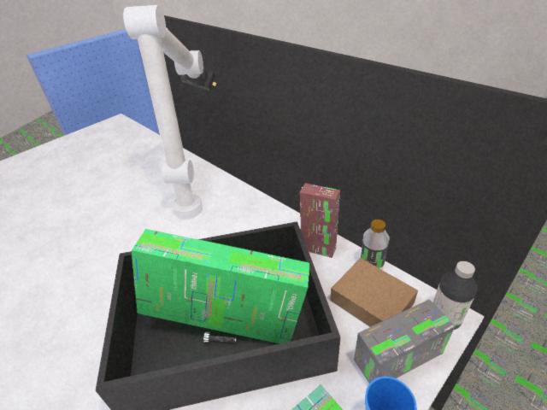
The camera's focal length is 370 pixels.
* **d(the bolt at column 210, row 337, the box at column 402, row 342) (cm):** 36.9
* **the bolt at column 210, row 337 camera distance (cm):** 74.6
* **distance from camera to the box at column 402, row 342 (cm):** 63.1
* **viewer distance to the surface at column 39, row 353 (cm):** 76.3
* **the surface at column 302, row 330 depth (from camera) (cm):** 76.4
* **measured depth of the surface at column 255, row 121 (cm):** 133.8
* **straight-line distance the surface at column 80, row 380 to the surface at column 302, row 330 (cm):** 44.4
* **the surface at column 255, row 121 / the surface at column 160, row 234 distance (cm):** 76.6
